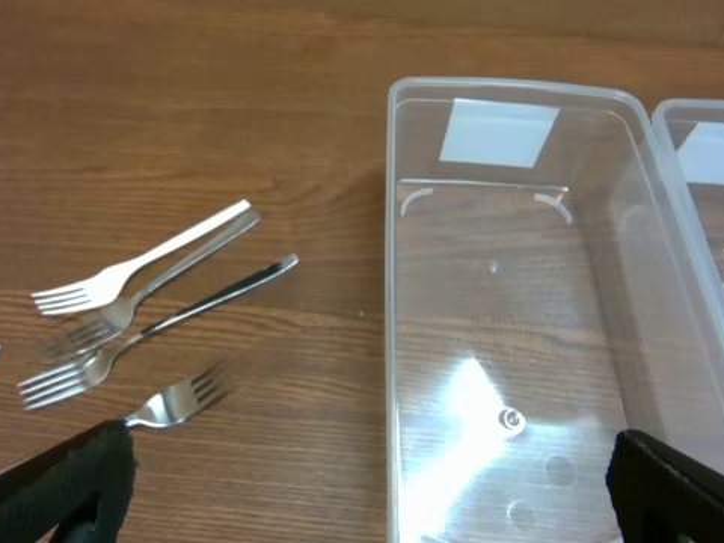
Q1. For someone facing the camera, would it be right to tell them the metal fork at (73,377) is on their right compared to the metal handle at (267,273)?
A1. Yes.

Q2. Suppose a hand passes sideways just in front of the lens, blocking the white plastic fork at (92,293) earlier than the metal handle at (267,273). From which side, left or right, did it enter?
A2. Left.

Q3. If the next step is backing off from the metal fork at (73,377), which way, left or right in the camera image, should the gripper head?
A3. Right.

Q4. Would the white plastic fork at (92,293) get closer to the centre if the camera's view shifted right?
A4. No.

